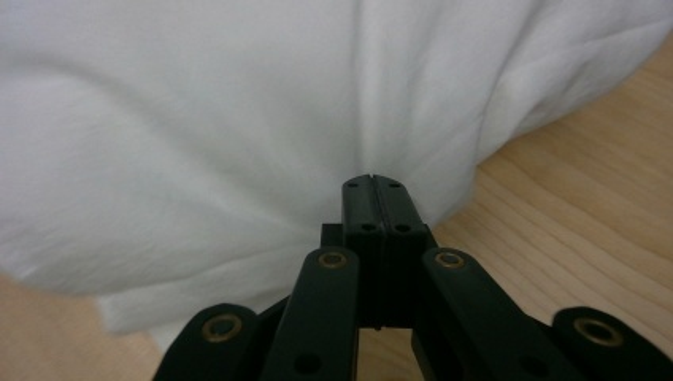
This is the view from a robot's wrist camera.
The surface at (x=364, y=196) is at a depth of 97 millimeters.
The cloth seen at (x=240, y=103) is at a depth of 149 millimeters.
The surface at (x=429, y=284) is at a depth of 70 millimeters.
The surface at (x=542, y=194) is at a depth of 155 millimeters.
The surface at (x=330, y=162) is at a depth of 143 millimeters.
